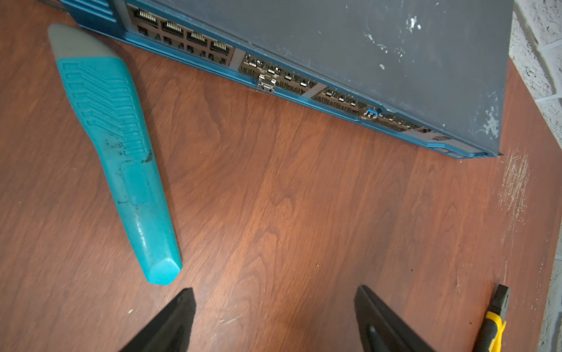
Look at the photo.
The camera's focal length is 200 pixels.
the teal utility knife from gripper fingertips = 0.119 metres
